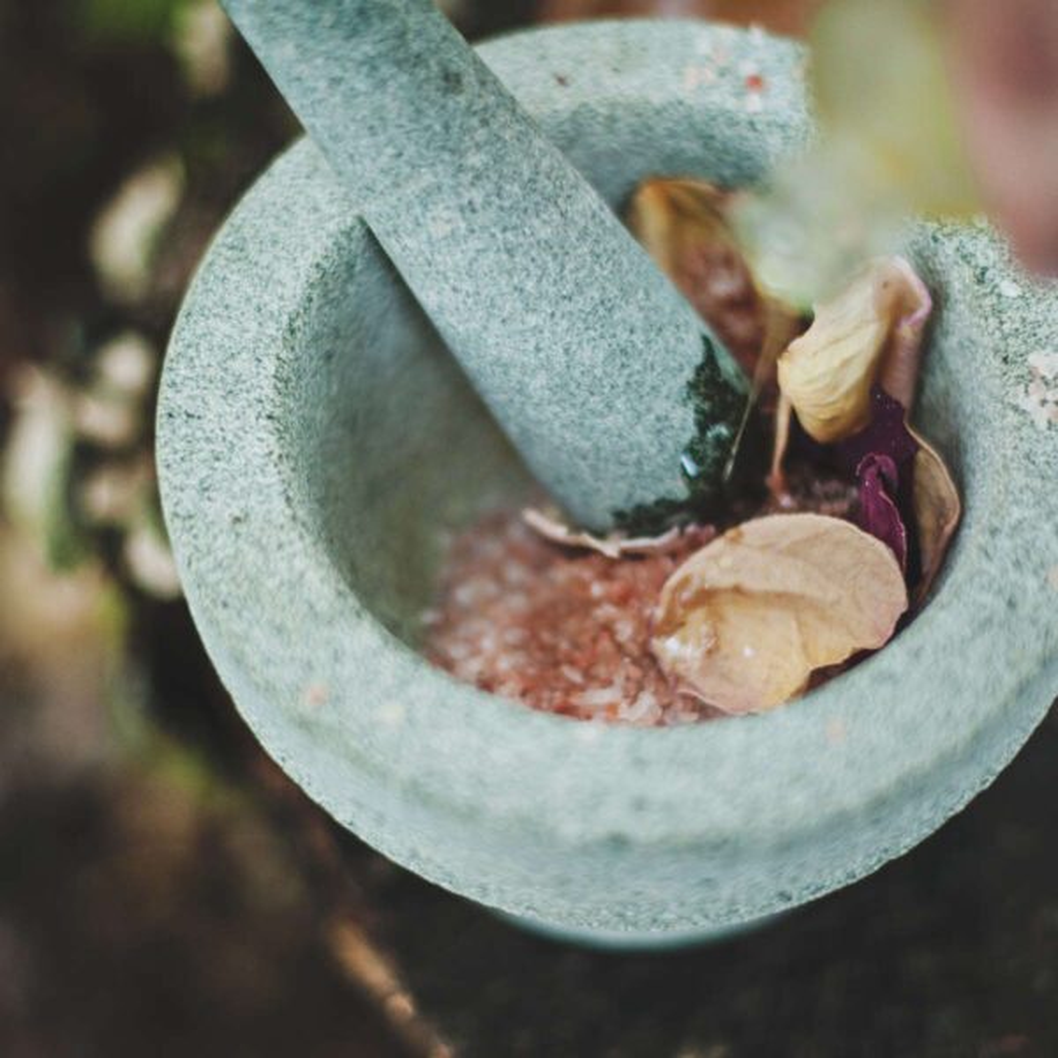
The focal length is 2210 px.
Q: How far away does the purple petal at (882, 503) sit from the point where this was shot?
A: 28.6 cm.
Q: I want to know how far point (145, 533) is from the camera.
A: 38.9 cm.
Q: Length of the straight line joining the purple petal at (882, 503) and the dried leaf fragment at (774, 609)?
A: 2.0 cm.
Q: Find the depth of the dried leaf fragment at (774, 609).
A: 28.6 cm.
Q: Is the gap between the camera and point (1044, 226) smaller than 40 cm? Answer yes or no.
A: Yes.
